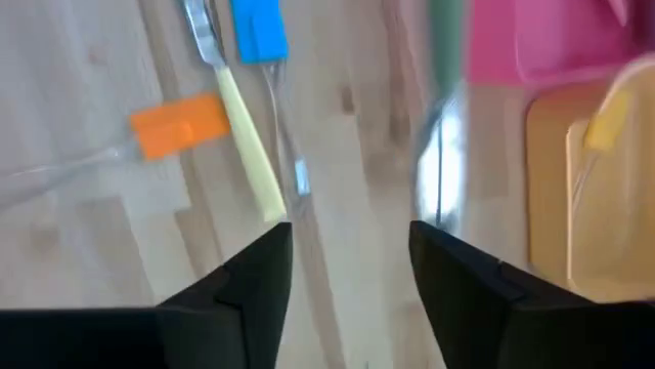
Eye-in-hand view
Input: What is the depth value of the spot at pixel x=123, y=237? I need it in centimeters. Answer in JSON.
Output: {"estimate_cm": 23.1}
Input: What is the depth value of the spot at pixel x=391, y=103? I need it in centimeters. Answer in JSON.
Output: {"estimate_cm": 25.7}
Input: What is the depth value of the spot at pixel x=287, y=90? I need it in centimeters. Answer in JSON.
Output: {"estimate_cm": 23.9}
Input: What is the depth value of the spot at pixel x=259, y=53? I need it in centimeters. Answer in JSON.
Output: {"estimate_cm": 22.4}
